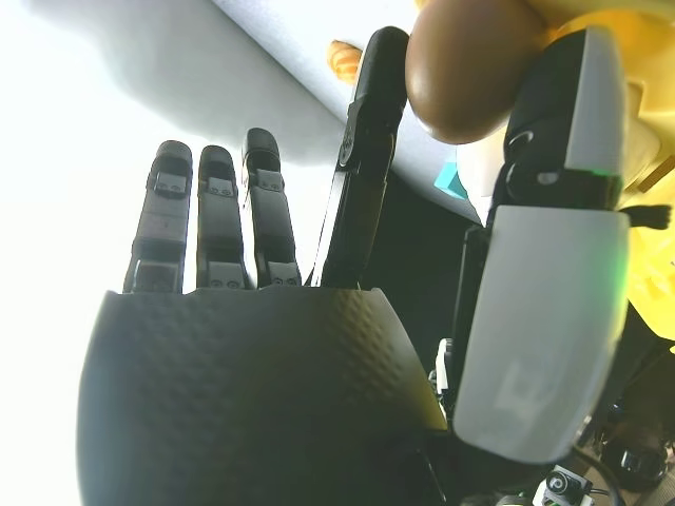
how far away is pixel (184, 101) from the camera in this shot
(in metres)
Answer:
Approx. 0.288 metres.
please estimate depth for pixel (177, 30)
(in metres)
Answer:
Approx. 0.255 metres.
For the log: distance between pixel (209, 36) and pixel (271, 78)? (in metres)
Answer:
Approx. 0.076 metres.
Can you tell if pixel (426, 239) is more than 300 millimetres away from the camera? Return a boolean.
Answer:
True
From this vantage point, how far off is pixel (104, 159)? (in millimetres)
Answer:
Approx. 266 millimetres.
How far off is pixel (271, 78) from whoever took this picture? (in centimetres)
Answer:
Approx. 33.9 centimetres.
